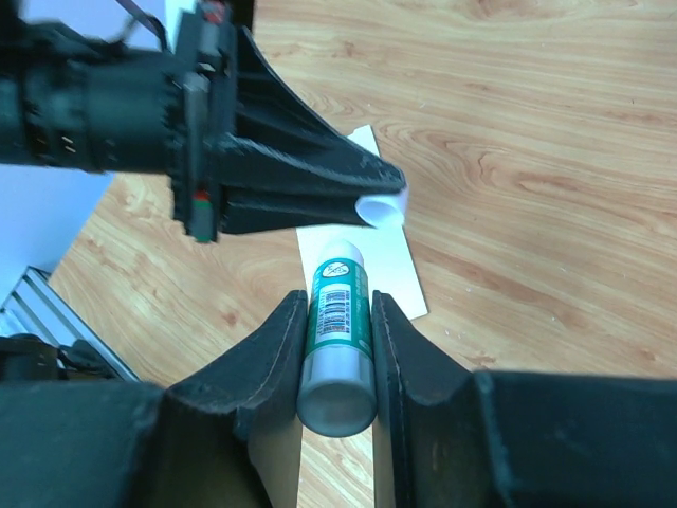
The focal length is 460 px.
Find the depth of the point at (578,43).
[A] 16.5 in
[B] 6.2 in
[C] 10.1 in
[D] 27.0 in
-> A
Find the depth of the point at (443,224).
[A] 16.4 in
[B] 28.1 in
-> A
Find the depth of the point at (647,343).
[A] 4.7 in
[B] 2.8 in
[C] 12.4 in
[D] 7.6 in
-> C
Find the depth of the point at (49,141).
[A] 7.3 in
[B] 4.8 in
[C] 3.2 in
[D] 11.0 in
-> A
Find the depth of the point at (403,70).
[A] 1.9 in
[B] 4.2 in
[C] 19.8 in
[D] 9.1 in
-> C
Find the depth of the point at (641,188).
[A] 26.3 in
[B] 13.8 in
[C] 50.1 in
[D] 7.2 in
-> B
